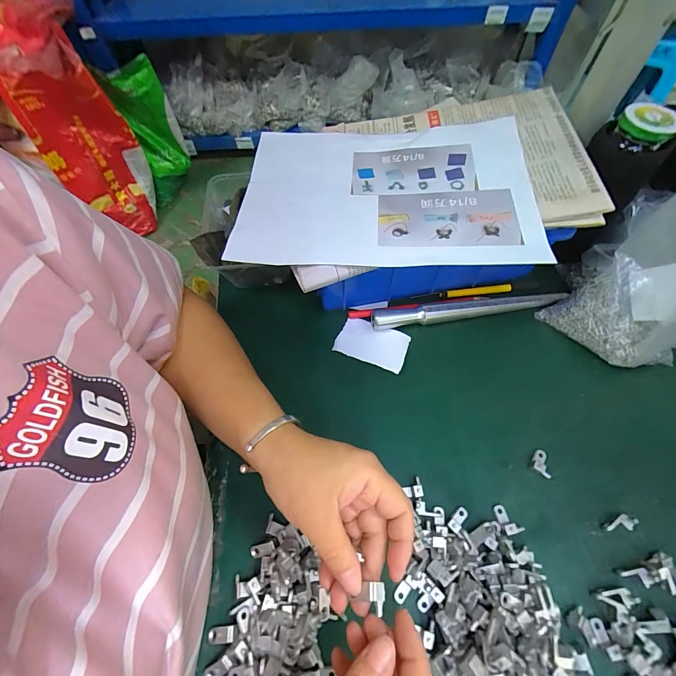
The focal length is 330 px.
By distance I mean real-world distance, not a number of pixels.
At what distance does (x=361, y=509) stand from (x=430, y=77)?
2.03m

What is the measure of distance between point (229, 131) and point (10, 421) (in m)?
2.74

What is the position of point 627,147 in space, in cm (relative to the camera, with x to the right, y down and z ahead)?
(28.0, -18.5, 32.1)

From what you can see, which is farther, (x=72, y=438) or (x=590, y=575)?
(x=590, y=575)

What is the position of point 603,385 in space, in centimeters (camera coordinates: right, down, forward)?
(29.2, 5.2, 36.4)

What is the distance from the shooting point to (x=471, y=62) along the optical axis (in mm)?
1469

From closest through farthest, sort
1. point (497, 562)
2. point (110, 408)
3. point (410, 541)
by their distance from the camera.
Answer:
point (110, 408) → point (410, 541) → point (497, 562)

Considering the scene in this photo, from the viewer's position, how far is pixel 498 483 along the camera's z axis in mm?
312

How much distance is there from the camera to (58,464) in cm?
15.8

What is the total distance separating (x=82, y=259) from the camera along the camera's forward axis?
0.608 ft

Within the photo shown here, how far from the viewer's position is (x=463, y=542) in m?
0.28

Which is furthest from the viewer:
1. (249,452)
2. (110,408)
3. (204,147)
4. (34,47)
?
(204,147)

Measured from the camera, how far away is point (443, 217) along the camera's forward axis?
326 millimetres

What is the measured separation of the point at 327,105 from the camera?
2.37 meters

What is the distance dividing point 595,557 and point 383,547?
206 mm

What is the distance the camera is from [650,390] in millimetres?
361

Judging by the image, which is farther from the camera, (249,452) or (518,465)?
(518,465)

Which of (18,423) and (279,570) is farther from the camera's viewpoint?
(279,570)

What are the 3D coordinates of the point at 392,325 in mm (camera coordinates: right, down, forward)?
(64, -15, 388)

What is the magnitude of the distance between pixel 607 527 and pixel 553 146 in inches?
14.42

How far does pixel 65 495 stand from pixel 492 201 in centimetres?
39.5

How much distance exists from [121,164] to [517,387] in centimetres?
199.6

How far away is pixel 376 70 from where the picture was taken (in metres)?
2.03
